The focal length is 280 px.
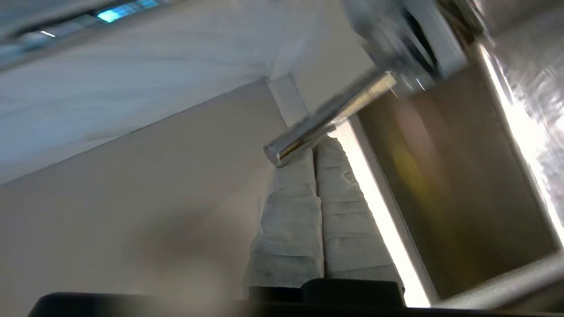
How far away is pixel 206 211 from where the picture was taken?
1.594 feet

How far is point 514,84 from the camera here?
380 mm

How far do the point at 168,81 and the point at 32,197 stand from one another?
12.53 inches

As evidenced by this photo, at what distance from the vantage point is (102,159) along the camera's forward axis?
1.527 feet

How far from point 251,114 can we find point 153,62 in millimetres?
224

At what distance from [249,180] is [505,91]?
408 millimetres

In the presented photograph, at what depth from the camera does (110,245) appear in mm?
462

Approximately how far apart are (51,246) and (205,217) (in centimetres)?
24.5

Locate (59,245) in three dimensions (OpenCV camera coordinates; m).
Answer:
(-0.361, 0.139, 0.452)

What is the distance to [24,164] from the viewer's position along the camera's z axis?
401 mm

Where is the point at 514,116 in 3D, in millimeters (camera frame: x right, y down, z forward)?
(329, -62, 398)

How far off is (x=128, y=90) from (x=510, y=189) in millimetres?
544

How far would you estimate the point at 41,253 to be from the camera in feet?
1.468

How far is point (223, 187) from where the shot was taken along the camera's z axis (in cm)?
49.1

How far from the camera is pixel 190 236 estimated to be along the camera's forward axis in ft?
1.577

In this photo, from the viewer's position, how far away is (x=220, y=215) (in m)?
0.488

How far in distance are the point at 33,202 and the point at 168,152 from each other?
8.78 inches

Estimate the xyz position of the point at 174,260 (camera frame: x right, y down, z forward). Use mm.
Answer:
(-183, 170, 475)
